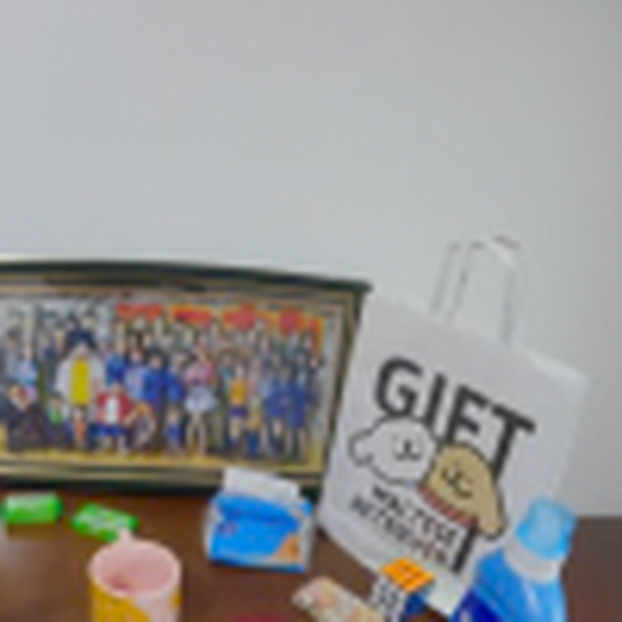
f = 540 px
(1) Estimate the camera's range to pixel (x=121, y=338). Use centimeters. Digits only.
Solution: 76.6
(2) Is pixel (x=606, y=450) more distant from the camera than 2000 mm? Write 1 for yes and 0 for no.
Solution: 0
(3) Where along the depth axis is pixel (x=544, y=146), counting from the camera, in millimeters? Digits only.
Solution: 946
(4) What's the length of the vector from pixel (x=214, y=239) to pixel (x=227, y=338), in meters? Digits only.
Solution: 0.159
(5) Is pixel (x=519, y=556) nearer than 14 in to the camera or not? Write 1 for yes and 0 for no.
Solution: 0
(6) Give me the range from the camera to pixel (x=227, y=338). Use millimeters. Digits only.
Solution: 811
